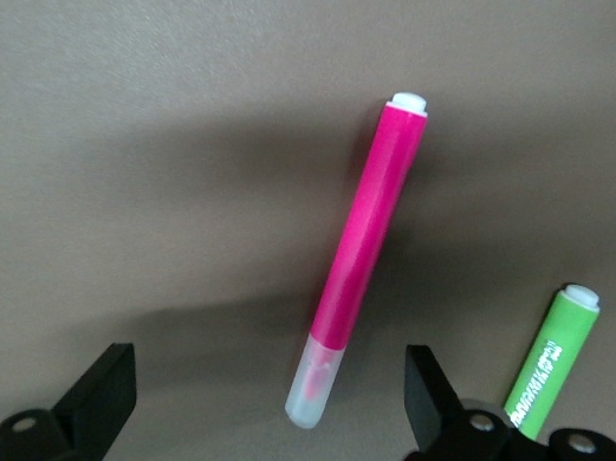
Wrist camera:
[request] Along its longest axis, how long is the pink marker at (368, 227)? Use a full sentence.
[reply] Based on the photo, the length of the pink marker at (368, 227) is estimated at 13.0 centimetres.
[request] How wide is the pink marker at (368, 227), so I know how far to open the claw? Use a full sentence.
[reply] To fit around the pink marker at (368, 227), the fingers should spread 1.3 centimetres.
